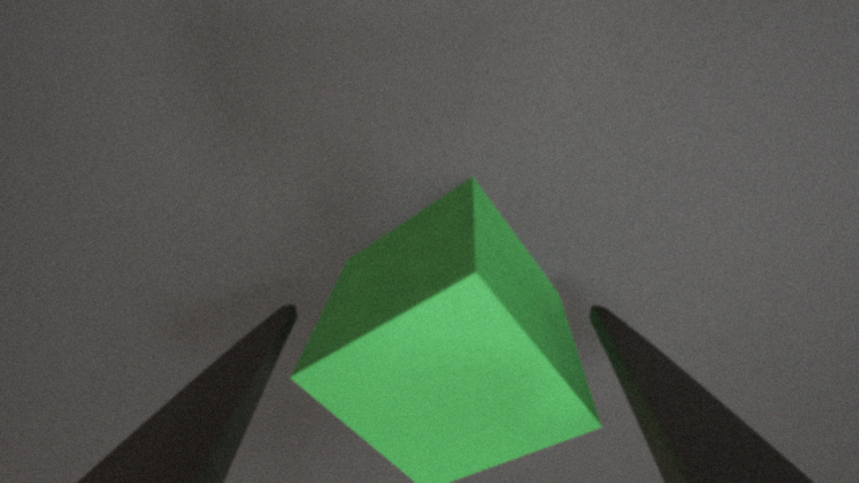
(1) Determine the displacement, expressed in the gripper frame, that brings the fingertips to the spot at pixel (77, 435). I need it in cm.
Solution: 15.9 to the left, then 9.7 down, then 2.9 forward
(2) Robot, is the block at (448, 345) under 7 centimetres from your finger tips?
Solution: Yes.
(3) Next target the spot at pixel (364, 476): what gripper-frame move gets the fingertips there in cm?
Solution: 3.2 to the left, then 11.1 down, then 2.2 forward
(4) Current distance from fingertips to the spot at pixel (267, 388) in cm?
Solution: 9.1
